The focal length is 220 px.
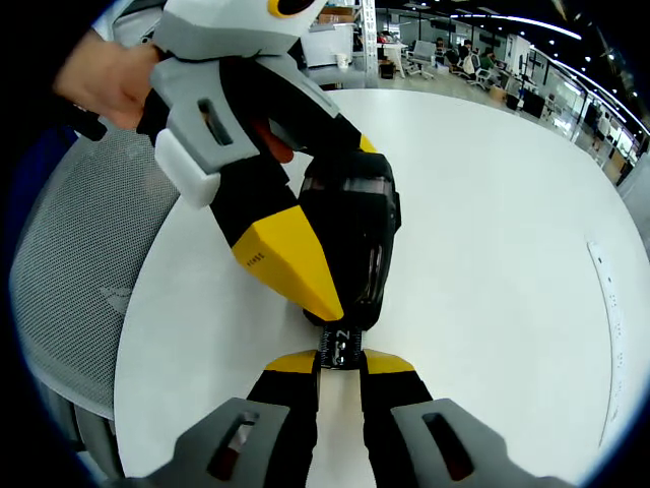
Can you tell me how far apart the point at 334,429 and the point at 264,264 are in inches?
4.31

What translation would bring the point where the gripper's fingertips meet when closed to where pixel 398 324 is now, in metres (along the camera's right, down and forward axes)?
(0.039, -0.012, 0.005)

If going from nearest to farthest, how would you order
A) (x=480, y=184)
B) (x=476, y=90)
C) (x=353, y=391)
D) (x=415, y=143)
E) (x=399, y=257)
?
1. (x=353, y=391)
2. (x=399, y=257)
3. (x=480, y=184)
4. (x=415, y=143)
5. (x=476, y=90)

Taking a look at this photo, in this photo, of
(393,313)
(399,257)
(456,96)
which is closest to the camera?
(393,313)

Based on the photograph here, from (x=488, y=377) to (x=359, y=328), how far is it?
0.335 feet

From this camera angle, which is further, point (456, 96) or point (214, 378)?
point (456, 96)

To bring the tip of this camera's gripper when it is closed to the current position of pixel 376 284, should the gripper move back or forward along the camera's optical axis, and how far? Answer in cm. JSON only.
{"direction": "back", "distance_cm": 3.5}

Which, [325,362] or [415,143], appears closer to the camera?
[325,362]

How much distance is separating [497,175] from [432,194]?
0.116 meters

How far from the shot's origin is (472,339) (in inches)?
4.55

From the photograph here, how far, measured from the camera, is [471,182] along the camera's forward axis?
19.6 cm

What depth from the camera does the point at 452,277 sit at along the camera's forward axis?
0.143 meters

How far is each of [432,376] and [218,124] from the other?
6.72 inches

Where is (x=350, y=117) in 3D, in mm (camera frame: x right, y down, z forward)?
(29, -213, 304)

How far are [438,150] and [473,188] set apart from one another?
0.074 metres

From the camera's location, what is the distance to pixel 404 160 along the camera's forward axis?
22.3 centimetres

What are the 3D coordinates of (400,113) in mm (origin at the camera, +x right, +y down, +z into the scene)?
(116, -231, 303)

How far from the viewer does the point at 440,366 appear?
110 millimetres

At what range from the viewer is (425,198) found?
7.37 inches

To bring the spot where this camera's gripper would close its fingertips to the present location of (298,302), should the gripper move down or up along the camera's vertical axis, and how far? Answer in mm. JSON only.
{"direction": "up", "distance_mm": 40}

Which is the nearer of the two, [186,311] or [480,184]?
[186,311]

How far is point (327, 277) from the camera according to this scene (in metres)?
0.082

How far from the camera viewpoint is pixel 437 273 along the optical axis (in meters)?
0.146

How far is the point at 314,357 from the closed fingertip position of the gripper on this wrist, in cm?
3.5

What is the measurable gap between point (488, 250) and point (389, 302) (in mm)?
100

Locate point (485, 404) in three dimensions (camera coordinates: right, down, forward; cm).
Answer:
(10.2, 10.4, 8.8)

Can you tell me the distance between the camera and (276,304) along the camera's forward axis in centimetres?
14.7
